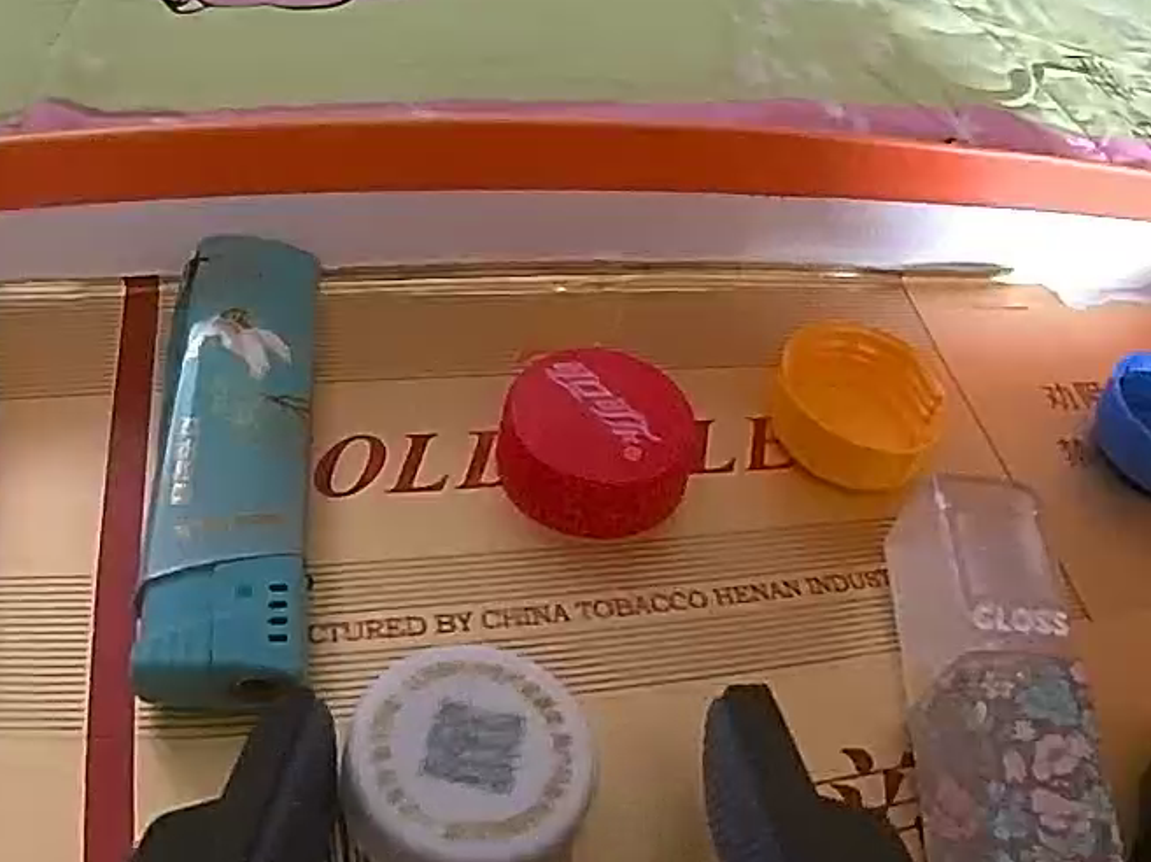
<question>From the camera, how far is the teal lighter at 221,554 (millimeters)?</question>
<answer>132 millimeters</answer>
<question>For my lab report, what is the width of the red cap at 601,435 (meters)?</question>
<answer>0.030 meters</answer>
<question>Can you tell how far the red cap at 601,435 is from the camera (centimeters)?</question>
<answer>15.7 centimeters</answer>
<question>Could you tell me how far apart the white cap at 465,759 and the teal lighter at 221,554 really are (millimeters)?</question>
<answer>41 millimeters</answer>
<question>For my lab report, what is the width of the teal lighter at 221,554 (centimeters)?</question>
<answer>2.1 centimeters</answer>
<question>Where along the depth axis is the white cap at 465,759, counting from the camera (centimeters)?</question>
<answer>11.7 centimeters</answer>
